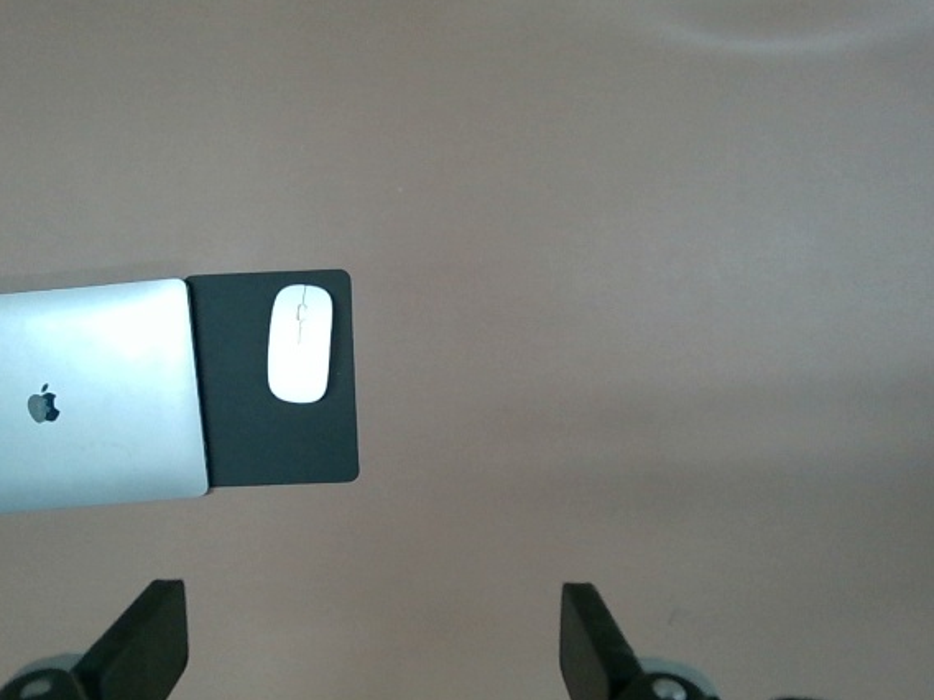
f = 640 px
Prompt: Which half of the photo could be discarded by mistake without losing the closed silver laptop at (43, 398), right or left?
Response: right

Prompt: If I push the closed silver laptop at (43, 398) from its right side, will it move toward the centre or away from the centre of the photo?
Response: away from the centre

